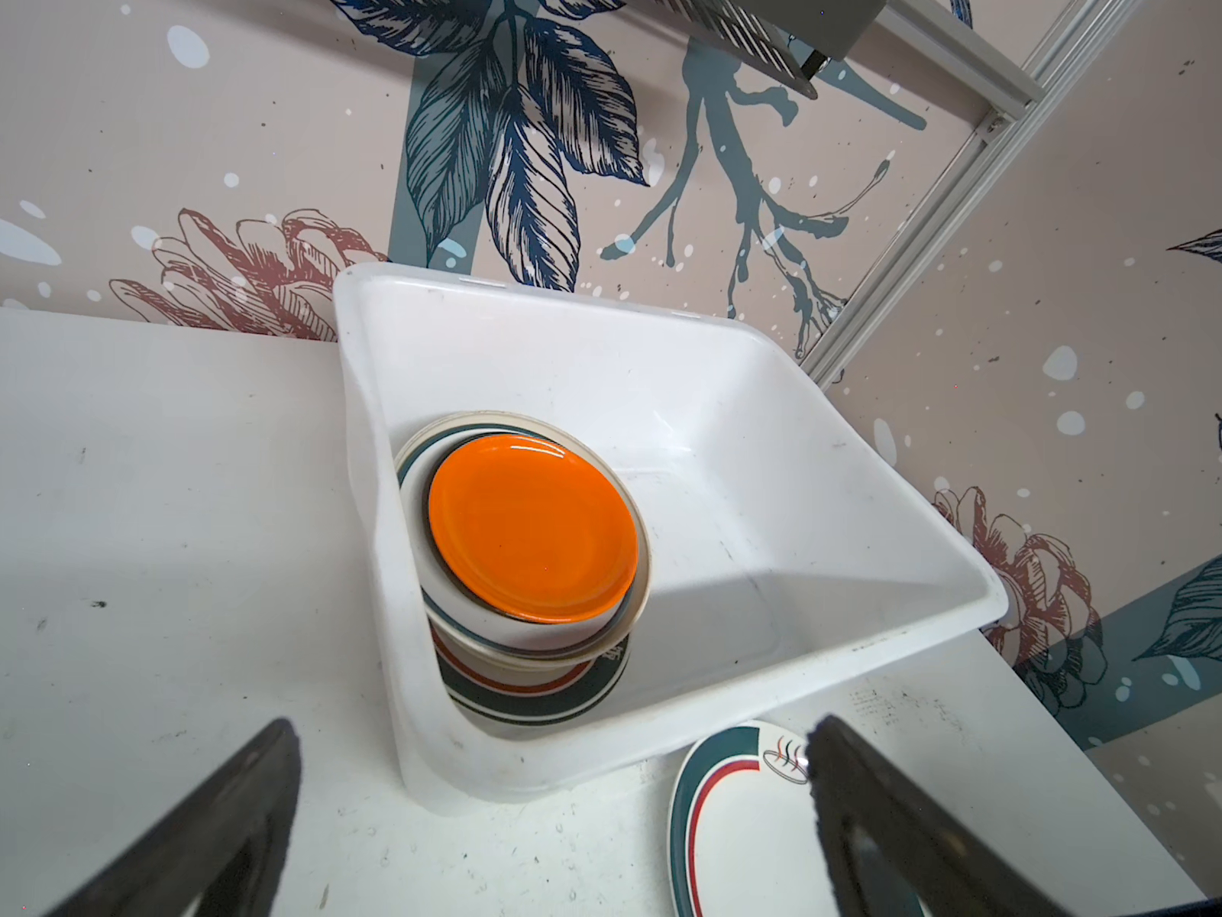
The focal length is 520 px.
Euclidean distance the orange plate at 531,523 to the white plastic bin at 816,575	11.2 in.
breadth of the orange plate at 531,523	5.8 in.
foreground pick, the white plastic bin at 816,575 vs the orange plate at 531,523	The orange plate.
